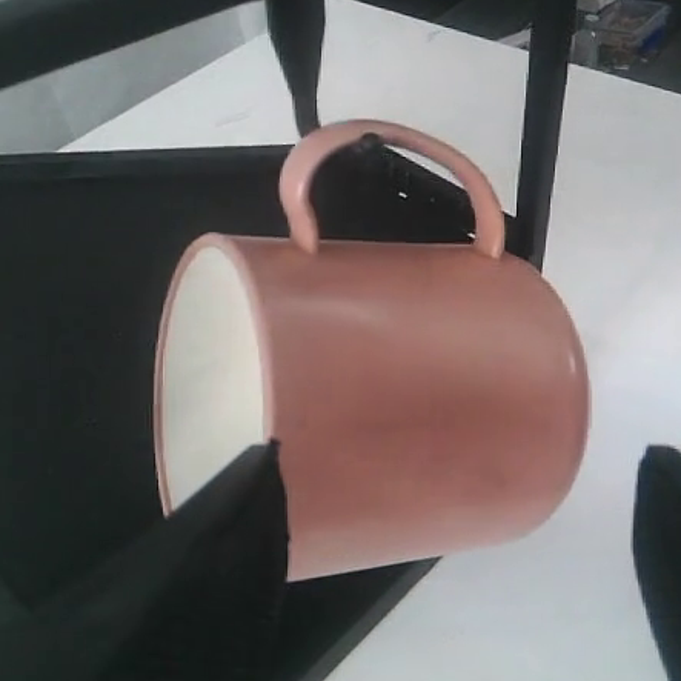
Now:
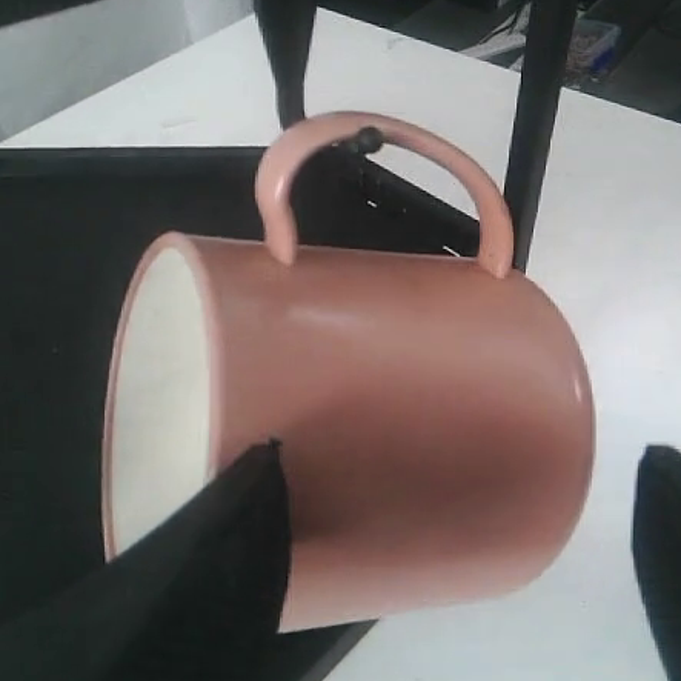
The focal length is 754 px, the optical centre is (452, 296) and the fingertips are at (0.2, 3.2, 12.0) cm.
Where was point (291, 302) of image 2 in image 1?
[314, 290]
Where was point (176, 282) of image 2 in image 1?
[214, 278]
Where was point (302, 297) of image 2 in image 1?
[323, 286]
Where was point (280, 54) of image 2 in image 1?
[294, 75]
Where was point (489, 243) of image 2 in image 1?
[483, 230]
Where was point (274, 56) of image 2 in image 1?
[288, 76]
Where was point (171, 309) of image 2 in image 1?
[209, 303]
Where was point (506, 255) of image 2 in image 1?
[499, 240]
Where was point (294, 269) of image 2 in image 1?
[317, 261]
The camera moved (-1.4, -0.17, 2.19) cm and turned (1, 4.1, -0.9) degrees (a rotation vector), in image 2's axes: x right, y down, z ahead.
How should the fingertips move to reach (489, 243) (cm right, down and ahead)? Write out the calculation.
Same point in image 1: (483, 230)
Lens distortion: small
Corrected for the turn = (483, 230) rotated by (-1, -4.1, 0.9) degrees = (430, 243)
Shift in x = 430 - 489 = -59 px
Pixels from centre = 430 - 452 = -22 px
Depth = (focal length * move right - pixels from centre * move ahead) / shift = (754 * (-1.4) - (-22) * 2.19) / (-59) = (-1055.6 - (-48.18)) / (-59) = -1007.42 / (-59) = 17.1 cm
Right of the camera = (x - centre x) * depth / focal length = (489 - 452) * 17.1 / 754 = 0.8 cm
Down from the camera = (y - centre y) * depth / focal length = (243 - 296) * 17.1 / 754 = -1.2 cm
Offset = (right, down, depth) - fingertips = (0.8, -1.2, 17.1) - (0.2, 3.2, 12.0) = (0.6, -4.4, 5.1) cm
Would closing now pinch that exact spot? no
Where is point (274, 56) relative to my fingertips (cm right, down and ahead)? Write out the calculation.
Same point in image 1: (288, 76)
Lens distortion: small
Corrected for the turn = (288, 76) rotated by (-1, -4.1, 0.9) degrees = (235, 83)
Shift in x = 235 - 274 = -39 px
Pixels from centre = 235 - 452 = -217 px
Depth = (focal length * move right - pixels from centre * move ahead) / shift = (754 * (-1.4) - (-217) * 2.19) / (-39) = (-1055.6 - (-475.23)) / (-39) = -580.37 / (-39) = 14.9 cm
Right of the camera = (x - centre x) * depth / focal length = (274 - 452) * 14.9 / 754 = -3.5 cm
Down from the camera = (y - centre y) * depth / focal length = (56 - 296) * 14.9 / 754 = -4.7 cm
Offset = (right, down, depth) - fingertips = (-3.5, -4.7, 14.9) - (0.2, 3.2, 12.0) = (-3.7, -7.9, 2.9) cm
Would closing now pinch that exact spot? no
